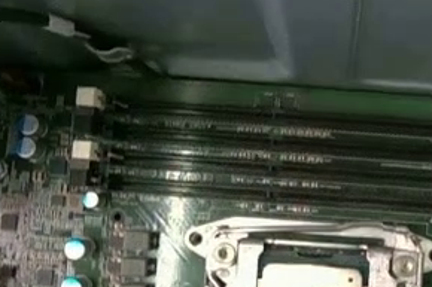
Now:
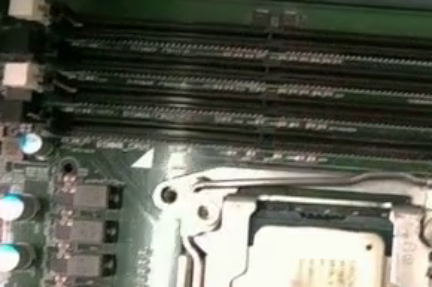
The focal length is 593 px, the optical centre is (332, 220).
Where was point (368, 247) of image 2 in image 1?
[350, 279]
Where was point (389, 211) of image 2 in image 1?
[366, 252]
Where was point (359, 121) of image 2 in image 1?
[343, 180]
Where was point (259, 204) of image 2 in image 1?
[266, 246]
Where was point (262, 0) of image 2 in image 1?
[268, 85]
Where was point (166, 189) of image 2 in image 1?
[193, 234]
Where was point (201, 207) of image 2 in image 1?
[221, 248]
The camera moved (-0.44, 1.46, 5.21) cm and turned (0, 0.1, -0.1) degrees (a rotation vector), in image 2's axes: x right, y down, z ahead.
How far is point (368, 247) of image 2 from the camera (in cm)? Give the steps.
In image 1: (350, 279)
Lens distortion: small
With the camera's turn undone = (350, 279) rotated by (0, -0.1, 0.1) degrees = (349, 279)
Parallax in y = 279 - 247 = 32 px
Pixels from centre = 279 - 220 = 59 px
Depth = (focal length * move down - pixels from centre * move ahead) / parallax = (593 * 1.46 - 59 * 5.21) / 32 = (865.78 - 307.39) / 32 = 558.39 / 32 = 17.4 cm
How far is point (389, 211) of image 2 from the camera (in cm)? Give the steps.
In image 1: (366, 252)
Lens distortion: small
With the camera's turn undone = (366, 252) rotated by (0, -0.1, 0.1) degrees = (365, 252)
Parallax in y = 252 - 211 = 41 px
Pixels from centre = 252 - 220 = 32 px
Depth = (focal length * move down - pixels from centre * move ahead) / parallax = (593 * 1.46 - 32 * 5.21) / 41 = (865.78 - 166.72) / 41 = 699.06 / 41 = 17.1 cm
